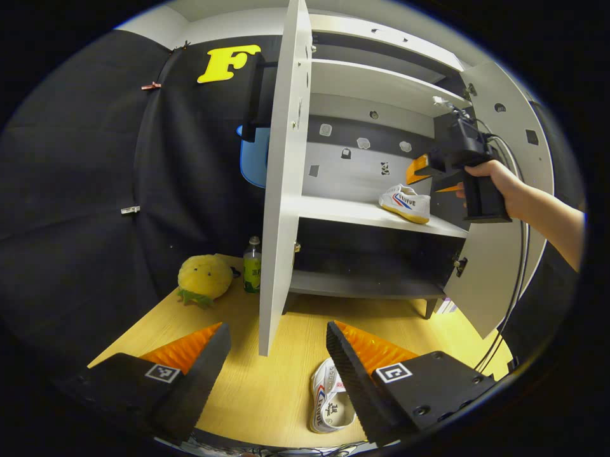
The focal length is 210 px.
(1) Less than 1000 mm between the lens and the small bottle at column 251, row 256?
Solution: yes
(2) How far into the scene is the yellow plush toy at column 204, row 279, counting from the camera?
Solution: 486 mm
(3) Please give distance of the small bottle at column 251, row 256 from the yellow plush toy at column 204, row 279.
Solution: 154 mm
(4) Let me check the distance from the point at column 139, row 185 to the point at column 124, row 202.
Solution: 108 mm
